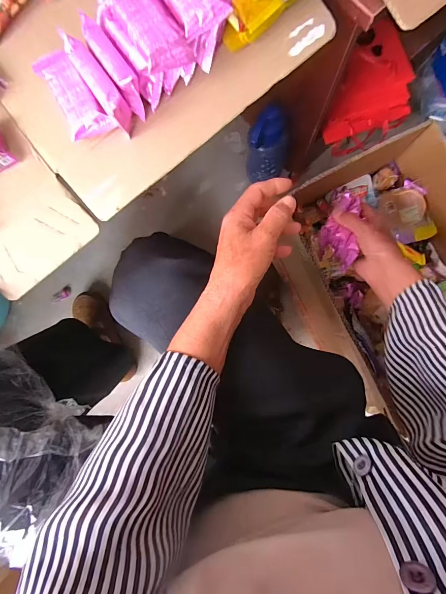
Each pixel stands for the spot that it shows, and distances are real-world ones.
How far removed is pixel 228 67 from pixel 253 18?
0.044 m

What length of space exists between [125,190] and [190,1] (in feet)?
0.562

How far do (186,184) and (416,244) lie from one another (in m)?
0.578

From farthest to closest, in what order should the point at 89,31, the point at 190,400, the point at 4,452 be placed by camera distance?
the point at 4,452 → the point at 89,31 → the point at 190,400

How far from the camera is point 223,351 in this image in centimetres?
27.8

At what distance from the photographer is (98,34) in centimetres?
28.2

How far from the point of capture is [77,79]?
0.981ft

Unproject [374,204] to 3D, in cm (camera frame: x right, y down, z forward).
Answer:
(30.4, -18.5, 60.4)

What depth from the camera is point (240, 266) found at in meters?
0.261

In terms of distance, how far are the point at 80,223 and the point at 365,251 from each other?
0.368 meters

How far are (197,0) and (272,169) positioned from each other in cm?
46.3

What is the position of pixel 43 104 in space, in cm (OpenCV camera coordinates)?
(-19.3, -20.8, 32.5)

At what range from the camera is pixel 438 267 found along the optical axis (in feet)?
1.953

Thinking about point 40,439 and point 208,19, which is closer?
point 208,19

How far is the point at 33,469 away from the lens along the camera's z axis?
31.9 cm

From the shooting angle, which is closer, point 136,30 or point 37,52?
point 136,30

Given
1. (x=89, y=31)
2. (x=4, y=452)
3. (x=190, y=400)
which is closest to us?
(x=190, y=400)

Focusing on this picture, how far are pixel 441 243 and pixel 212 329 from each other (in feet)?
1.966

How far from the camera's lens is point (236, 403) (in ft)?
1.070

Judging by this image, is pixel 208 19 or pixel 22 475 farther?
pixel 22 475

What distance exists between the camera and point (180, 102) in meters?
0.317

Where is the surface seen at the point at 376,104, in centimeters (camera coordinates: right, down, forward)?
(34.5, -43.2, 67.6)

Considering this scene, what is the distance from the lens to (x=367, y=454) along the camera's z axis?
10.33 inches
